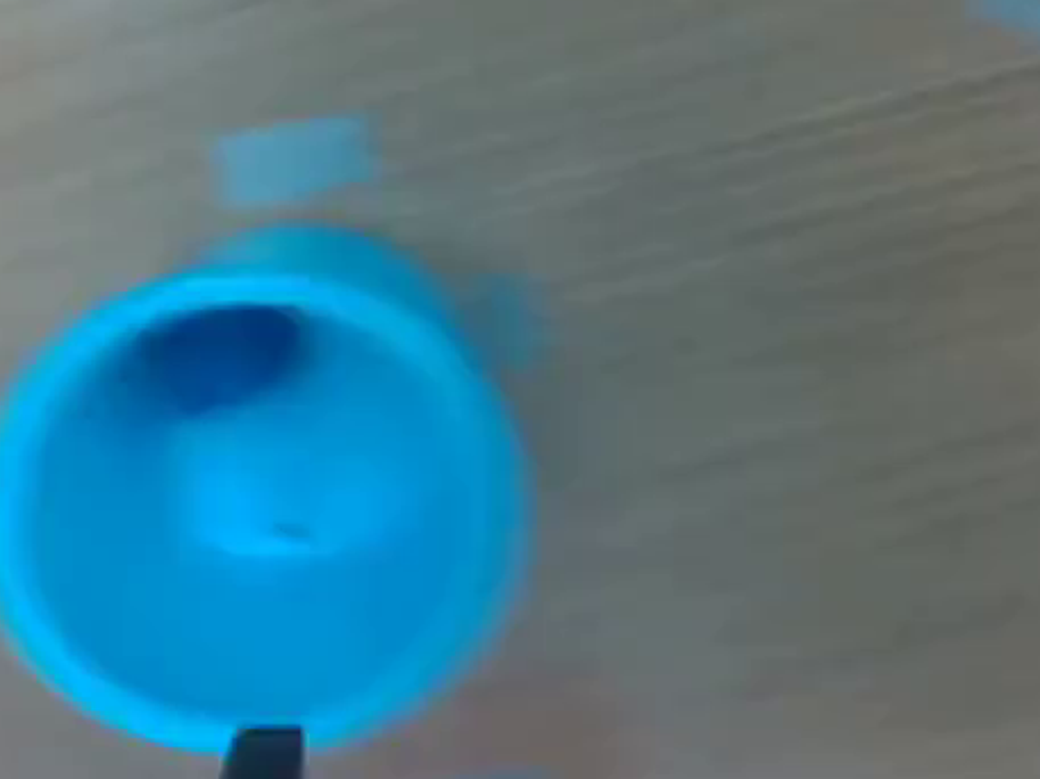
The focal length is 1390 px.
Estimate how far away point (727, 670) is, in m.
0.350
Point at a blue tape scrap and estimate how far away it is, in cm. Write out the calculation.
Pixel: (290, 160)
Edge pixels: (219, 177), (371, 148)
Size in the image = √((371 − 219)² + (177 − 148)²) = 155 px
True size ≈ 3.5 cm
Depth = focal length × true size / size in the image = 1390 × 3.5 / 155 = 31.4 cm
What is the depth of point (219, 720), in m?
0.275
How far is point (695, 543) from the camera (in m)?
0.340
